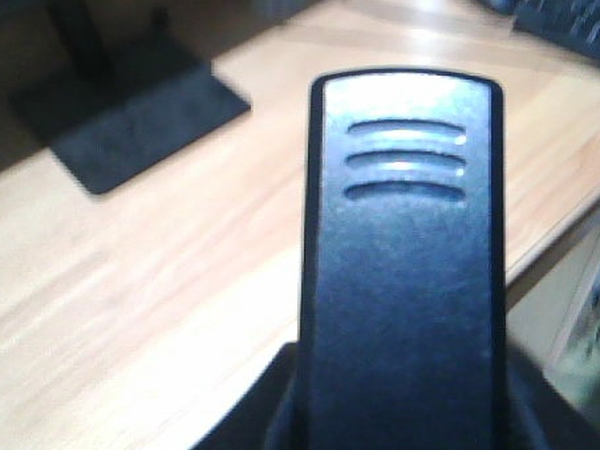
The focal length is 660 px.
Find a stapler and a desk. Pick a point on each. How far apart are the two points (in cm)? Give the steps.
Stapler: pixel (401, 292), depth ≈ 9.6 cm
Desk: pixel (134, 292), depth ≈ 51.0 cm
Difference across the image ≈ 20.7 cm
Depth difference = 51.0 - 9.6 = 41.4 cm
Straight-line distance = √(difference across the image² + depth difference²) = √(20.7² + 41.4²) = 46.3 cm
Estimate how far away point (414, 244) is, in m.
0.10
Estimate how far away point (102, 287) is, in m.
0.51
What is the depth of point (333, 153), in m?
0.10
